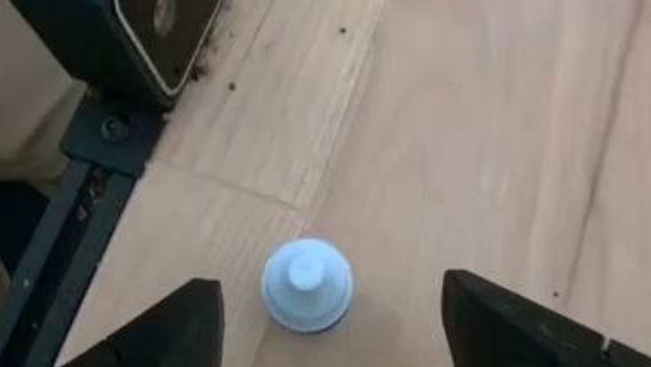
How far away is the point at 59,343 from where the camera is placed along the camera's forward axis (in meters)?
0.129

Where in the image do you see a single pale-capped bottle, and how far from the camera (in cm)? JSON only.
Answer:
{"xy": [309, 288], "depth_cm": 9.0}

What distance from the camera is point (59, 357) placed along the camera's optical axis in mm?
127

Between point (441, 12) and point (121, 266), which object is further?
point (441, 12)

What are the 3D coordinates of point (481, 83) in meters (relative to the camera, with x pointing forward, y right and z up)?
(0.155, 0.042, 0.027)

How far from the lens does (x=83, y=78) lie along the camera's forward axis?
13.3cm

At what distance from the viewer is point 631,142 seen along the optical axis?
0.498 ft

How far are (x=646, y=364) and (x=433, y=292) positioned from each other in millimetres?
68

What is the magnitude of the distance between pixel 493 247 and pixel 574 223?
2.2 centimetres

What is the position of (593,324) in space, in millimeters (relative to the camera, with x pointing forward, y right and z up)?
(137, 64, -34)

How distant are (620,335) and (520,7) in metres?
0.091

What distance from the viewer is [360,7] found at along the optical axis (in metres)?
0.160

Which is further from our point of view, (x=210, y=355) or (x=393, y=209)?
(x=393, y=209)

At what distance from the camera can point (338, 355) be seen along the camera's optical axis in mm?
131

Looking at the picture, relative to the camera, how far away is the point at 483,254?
141 mm

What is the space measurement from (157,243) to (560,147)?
0.352ft

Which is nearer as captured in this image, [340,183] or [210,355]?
[210,355]

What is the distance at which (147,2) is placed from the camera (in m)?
0.113
